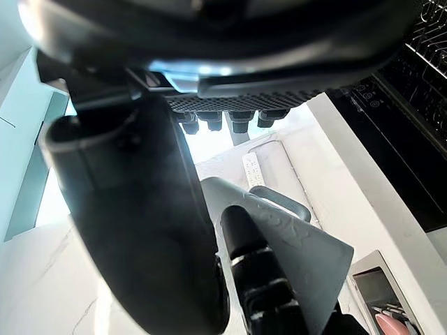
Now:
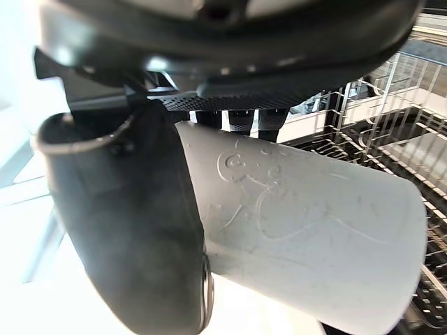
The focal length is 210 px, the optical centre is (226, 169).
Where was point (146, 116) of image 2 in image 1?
on the gripper
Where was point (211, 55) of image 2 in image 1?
on the gripper
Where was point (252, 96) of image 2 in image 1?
on the gripper
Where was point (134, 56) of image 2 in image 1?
on the gripper
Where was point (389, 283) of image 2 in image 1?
out of view
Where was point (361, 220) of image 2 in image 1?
out of view
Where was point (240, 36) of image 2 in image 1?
on the gripper
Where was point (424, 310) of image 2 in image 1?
out of view
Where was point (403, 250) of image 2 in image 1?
out of view
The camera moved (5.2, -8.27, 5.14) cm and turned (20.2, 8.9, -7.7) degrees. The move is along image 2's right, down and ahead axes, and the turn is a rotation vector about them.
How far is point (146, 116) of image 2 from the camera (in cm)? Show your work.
Match in image 1: it moves with the camera, so can't triangulate
Depth: about 5.1 cm
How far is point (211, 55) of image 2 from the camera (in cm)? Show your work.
Match in image 1: it moves with the camera, so can't triangulate
Depth: about 4.5 cm
